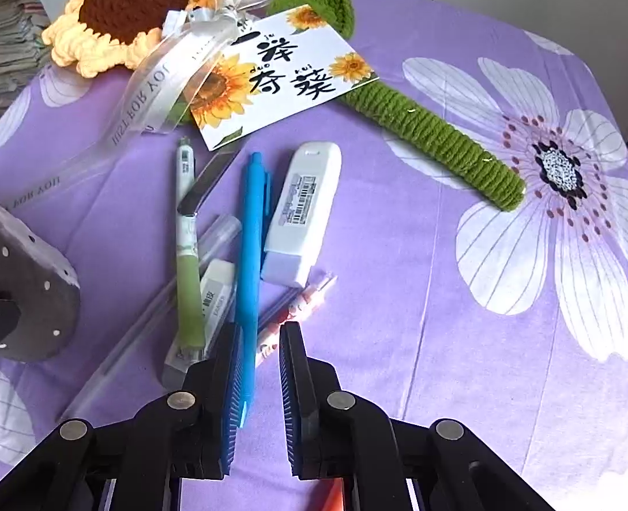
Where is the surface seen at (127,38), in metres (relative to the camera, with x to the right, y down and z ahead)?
(-0.138, -0.167, 0.208)

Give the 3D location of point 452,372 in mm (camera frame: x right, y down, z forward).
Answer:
(67, 55, 153)

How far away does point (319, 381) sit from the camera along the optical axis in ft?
0.301

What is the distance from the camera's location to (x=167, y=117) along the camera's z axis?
0.612 feet

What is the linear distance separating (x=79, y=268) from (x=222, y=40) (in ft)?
0.509

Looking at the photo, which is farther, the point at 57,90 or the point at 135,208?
the point at 57,90

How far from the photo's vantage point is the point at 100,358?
14.8 cm

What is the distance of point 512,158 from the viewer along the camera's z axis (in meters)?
0.209

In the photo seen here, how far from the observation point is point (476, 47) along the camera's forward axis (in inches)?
10.35

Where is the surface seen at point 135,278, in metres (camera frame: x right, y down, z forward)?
(-0.091, 0.013, 0.166)

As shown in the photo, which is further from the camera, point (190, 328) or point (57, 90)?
point (57, 90)

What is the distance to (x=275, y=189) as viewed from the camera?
0.624 ft

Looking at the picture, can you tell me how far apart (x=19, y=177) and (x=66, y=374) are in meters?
0.161

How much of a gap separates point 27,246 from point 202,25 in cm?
15.4

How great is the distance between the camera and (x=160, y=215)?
182mm

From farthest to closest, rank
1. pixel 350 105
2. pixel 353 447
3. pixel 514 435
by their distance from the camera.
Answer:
pixel 350 105 > pixel 514 435 > pixel 353 447

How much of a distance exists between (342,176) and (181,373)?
0.433 ft

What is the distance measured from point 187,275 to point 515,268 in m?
0.171

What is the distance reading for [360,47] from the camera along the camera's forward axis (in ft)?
0.817

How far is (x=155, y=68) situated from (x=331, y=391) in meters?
0.183

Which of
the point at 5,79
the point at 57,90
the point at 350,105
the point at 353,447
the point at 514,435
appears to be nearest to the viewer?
the point at 353,447

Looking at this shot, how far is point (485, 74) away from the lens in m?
0.245

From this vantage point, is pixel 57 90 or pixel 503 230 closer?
pixel 503 230
